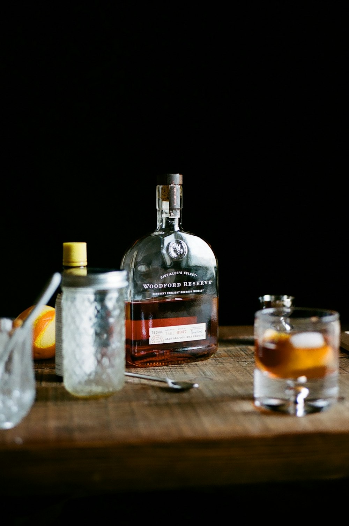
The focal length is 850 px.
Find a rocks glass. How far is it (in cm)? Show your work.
Location: (296, 359)
Opposite edges: (294, 414), (298, 307)
Apparent span = sqrt((298 - 294)**2 + (414 - 307)**2) = 107 px
Real span ~ 10.8 cm
Depth = focal length * real span / apparent span = 850 * 10.8 / 107 = 85.8 cm
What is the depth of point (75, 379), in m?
0.891
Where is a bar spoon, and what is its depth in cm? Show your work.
Location: (166, 381)
Opposite edges: (125, 373), (198, 386)
Apparent span = sqrt((198 - 125)**2 + (386 - 373)**2) = 74 px
Real span ~ 8.1 cm
Depth = focal length * real span / apparent span = 850 * 8.1 / 74 = 93.0 cm
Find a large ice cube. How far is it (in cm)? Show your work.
Location: (307, 340)
Opposite edges: (290, 340), (324, 340)
Apparent span = 324 - 290 = 34 px
Real span ~ 3.4 cm
Depth = focal length * real span / apparent span = 850 * 3.4 / 34 = 85.0 cm
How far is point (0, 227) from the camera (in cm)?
127.9
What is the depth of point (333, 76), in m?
1.311
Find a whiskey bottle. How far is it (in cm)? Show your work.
Location: (171, 289)
Opposite edges: (169, 364), (171, 173)
Apparent span = sqrt((171 - 169)**2 + (364 - 173)**2) = 191 px
Real span ~ 23.4 cm
Depth = focal length * real span / apparent span = 850 * 23.4 / 191 = 104.1 cm
